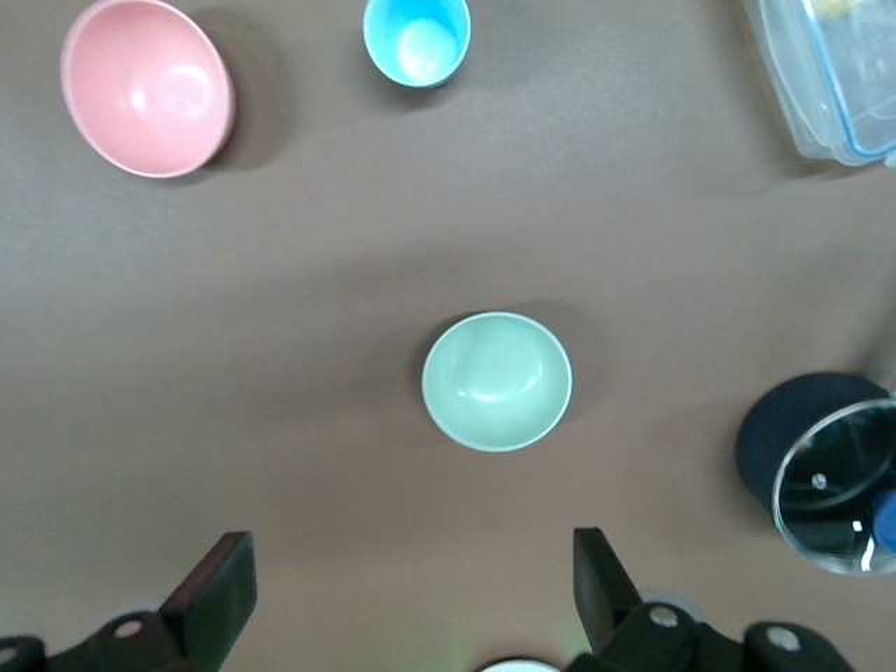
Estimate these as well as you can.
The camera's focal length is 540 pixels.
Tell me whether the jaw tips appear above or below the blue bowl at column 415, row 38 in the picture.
below

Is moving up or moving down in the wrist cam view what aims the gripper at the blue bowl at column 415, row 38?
up

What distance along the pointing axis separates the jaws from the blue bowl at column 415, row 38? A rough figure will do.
~33 cm

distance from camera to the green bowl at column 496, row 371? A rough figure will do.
~54 cm

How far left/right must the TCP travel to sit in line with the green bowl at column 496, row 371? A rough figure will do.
right 6 cm

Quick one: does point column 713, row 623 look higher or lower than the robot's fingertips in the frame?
lower

